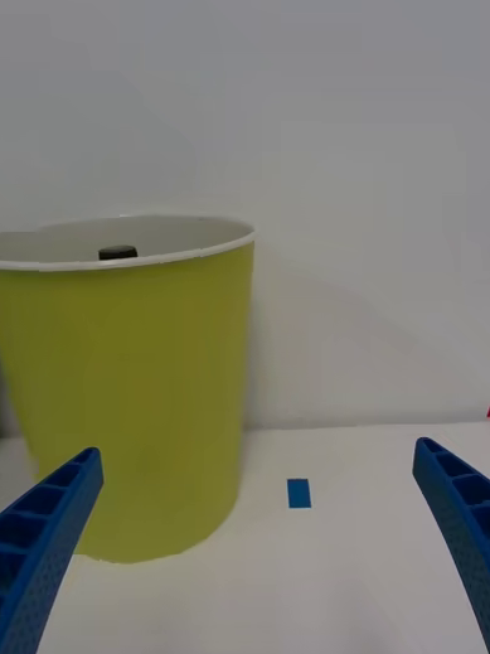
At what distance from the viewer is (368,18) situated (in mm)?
386

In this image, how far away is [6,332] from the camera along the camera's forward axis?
307 mm

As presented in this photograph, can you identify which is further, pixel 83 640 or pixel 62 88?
pixel 62 88

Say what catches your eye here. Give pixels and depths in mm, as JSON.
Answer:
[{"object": "light green bin", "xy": [129, 401], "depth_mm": 314}]

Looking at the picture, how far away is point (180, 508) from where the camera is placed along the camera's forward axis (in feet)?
1.193

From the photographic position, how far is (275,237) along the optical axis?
45.4 cm

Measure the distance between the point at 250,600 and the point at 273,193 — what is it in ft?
1.055

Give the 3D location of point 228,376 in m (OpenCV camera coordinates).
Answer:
(-0.011, 0.035, 0.354)

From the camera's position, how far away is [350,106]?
1.351 ft

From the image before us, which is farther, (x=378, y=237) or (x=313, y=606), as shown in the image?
(x=378, y=237)

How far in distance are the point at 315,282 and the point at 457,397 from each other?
0.687 feet

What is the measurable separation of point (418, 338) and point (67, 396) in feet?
1.133

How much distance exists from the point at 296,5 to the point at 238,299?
245mm

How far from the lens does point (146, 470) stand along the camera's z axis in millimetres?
340

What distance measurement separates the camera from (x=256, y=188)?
0.436m

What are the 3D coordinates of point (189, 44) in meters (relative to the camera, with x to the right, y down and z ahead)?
(-0.045, -0.227, 0.390)

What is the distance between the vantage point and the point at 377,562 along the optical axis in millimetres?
361

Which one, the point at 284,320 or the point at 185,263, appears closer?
the point at 185,263
